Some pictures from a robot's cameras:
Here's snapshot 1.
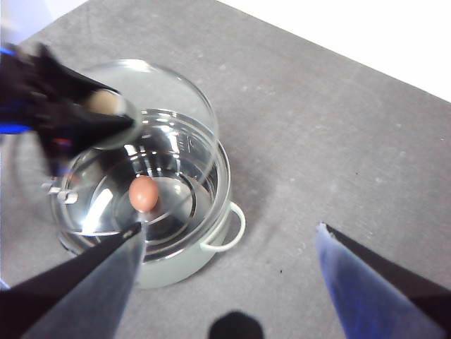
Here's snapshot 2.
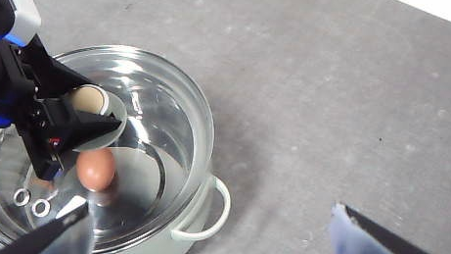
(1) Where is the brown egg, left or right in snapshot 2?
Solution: left
